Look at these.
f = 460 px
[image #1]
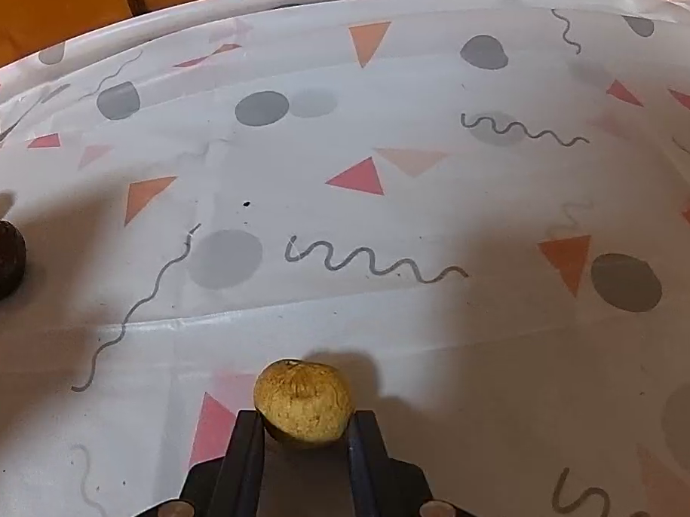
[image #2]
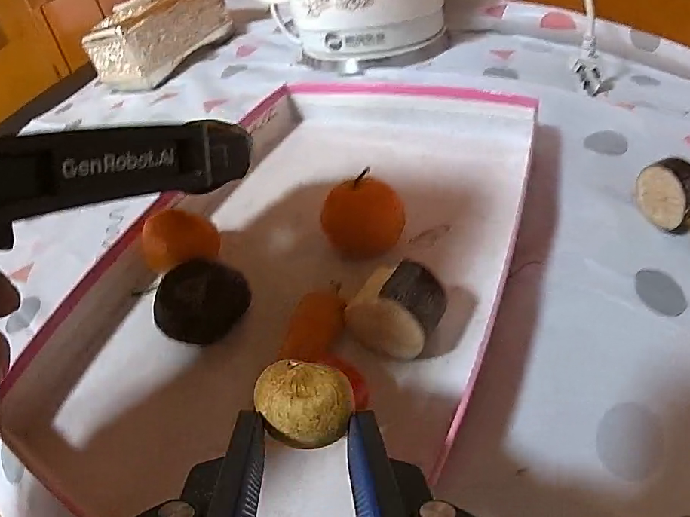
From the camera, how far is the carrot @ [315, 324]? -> About 0.182 metres
